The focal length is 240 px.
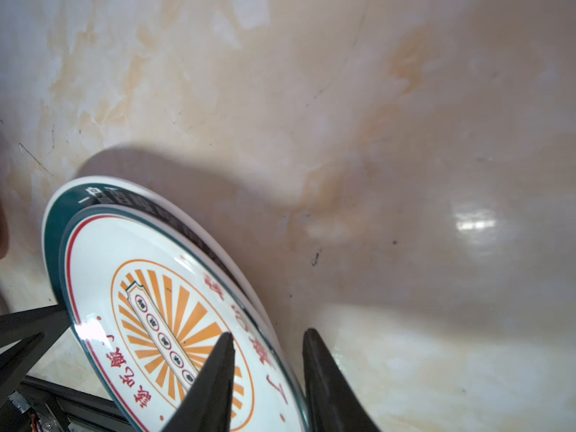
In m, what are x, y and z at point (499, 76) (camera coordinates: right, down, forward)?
(0.057, -0.035, 0.069)

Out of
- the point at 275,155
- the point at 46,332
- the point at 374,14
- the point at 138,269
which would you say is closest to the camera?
the point at 374,14

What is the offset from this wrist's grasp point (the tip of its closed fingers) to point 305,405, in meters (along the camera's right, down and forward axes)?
(0.015, 0.021, 0.001)

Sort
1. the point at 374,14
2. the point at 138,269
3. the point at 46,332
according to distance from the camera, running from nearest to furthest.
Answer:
the point at 374,14, the point at 138,269, the point at 46,332

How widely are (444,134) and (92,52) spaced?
0.154m

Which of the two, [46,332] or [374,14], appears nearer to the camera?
[374,14]

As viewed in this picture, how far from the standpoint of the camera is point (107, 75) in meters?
0.109

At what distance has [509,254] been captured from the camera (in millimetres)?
84

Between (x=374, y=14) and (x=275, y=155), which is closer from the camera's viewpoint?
(x=374, y=14)

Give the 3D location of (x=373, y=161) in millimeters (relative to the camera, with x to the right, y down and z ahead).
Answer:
(29, -18, 86)

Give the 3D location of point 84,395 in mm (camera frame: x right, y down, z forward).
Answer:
(-240, 197, 273)

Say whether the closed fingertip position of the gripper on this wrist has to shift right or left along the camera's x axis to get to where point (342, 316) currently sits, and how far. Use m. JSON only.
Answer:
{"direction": "right", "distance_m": 0.033}

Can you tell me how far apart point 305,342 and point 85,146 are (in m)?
0.154

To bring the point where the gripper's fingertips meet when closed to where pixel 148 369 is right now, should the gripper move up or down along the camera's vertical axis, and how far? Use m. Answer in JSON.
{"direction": "down", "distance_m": 0.053}

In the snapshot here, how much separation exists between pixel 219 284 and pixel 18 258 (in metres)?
0.256

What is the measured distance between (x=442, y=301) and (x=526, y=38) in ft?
0.257

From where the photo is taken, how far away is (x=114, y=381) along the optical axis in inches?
6.96

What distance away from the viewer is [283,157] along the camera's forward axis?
0.314ft

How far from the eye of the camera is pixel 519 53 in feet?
0.218

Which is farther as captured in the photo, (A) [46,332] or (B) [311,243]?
(A) [46,332]

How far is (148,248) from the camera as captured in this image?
0.121 metres

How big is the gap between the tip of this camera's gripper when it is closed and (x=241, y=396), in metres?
0.060

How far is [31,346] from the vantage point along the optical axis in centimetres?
15.5

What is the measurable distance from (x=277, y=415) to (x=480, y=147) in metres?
0.136

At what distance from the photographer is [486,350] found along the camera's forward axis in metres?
0.098

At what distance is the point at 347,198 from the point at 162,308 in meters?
0.120

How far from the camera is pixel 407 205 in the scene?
8.8 cm
